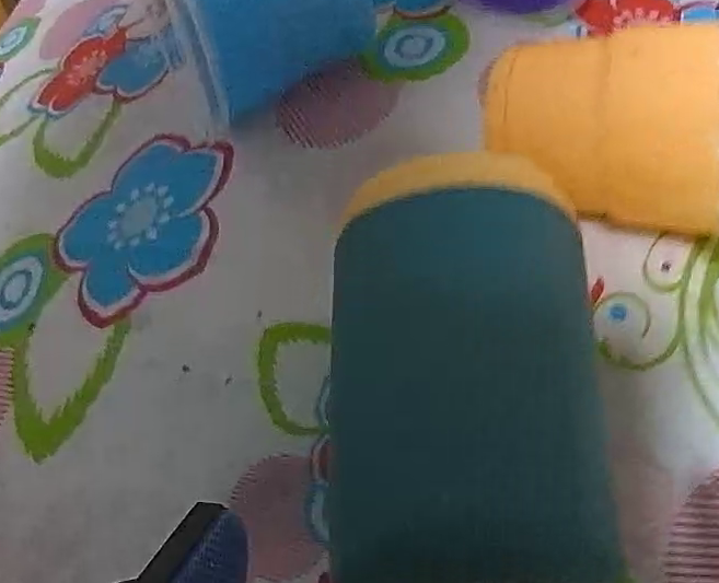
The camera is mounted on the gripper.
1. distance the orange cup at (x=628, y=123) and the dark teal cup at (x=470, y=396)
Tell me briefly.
roughly 9.0 cm
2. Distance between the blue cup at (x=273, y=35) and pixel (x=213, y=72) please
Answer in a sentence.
It's about 2.8 cm.
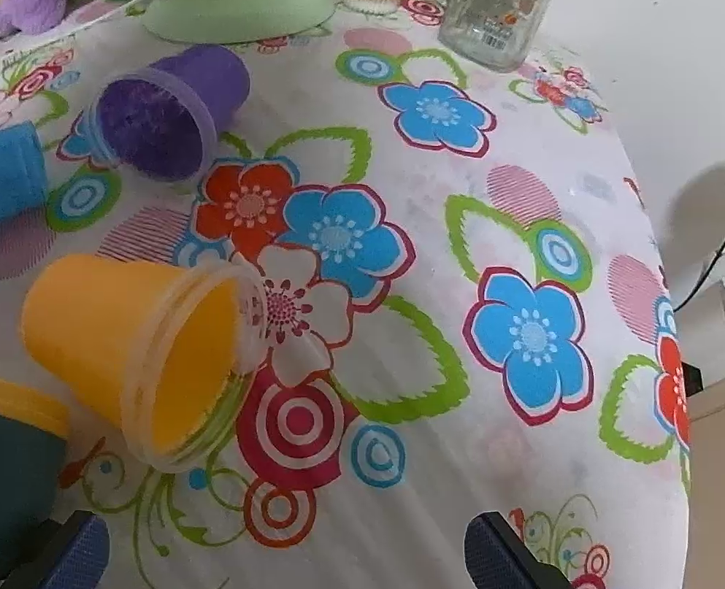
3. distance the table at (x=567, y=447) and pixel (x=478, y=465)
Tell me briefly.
roughly 5.3 cm
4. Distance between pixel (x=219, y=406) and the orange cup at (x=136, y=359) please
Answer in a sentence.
It's about 6.9 cm.
